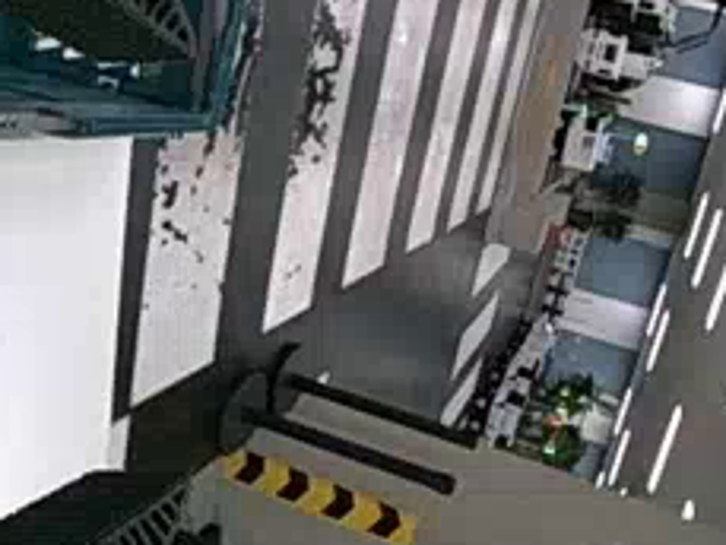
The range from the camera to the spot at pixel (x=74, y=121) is 35 centimetres.
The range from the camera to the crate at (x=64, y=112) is 35 centimetres.
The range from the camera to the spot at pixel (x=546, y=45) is 647 centimetres.
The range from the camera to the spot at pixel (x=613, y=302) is 1419 centimetres.
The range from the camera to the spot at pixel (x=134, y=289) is 195 centimetres.
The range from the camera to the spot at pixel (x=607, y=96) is 948 centimetres.
